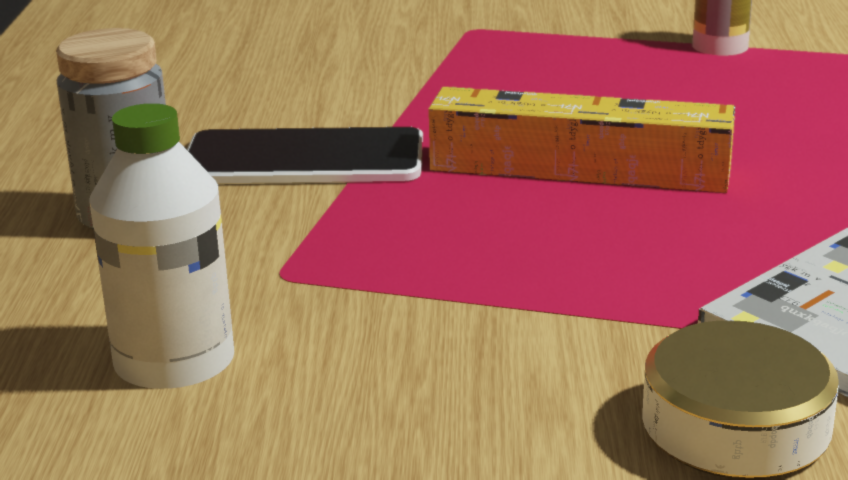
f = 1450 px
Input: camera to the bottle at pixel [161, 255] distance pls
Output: Somewhere near 67.2 centimeters.
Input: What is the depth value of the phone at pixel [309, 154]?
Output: Its depth is about 93.1 centimeters.
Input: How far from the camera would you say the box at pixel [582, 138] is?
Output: The box at pixel [582, 138] sits about 88.9 centimeters away.
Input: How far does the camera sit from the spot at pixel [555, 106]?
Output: Close to 90.0 centimeters.
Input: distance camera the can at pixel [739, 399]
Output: The depth is 62.1 centimeters.
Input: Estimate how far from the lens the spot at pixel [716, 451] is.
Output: Somewhere near 62.1 centimeters.
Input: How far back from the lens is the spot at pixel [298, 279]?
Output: It's roughly 79.9 centimeters from the lens.
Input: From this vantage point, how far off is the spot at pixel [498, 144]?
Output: About 90.4 centimeters.
